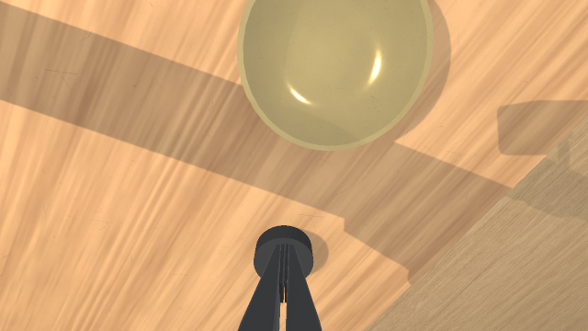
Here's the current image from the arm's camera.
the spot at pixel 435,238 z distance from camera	20.8 centimeters.
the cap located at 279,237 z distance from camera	18.7 centimeters.
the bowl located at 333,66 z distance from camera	15.7 centimeters.
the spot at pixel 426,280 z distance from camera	105.0 centimeters.
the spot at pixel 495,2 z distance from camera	15.1 centimeters.
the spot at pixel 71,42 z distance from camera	15.4 centimeters.
